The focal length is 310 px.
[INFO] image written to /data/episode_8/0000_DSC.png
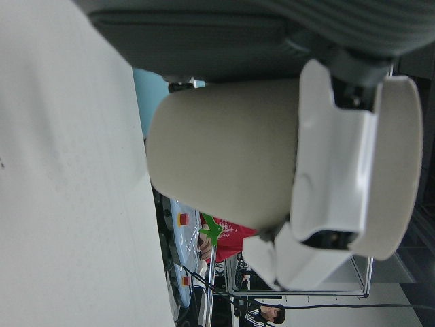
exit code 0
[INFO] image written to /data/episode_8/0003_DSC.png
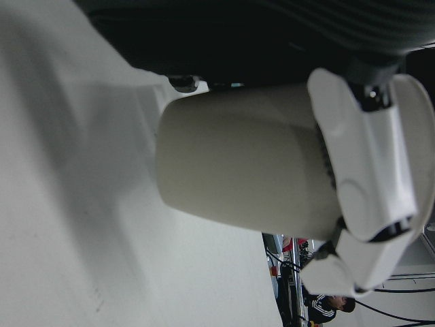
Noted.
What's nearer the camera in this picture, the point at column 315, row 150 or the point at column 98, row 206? point at column 315, row 150
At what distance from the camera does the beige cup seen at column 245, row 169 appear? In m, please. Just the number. 0.107
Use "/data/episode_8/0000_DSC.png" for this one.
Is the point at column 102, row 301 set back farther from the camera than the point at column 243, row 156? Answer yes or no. yes
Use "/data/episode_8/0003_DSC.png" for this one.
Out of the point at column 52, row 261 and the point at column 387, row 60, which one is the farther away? point at column 52, row 261
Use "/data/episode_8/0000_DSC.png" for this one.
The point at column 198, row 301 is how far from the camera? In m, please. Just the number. 1.071
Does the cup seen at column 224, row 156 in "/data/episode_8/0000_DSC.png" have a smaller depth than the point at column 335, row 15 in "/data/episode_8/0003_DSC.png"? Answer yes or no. no
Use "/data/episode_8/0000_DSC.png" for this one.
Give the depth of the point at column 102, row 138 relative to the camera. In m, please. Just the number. 0.425
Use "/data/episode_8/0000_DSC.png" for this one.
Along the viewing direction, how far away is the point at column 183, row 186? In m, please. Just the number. 0.123
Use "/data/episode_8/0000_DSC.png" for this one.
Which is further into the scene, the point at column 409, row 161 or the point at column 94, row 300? point at column 94, row 300
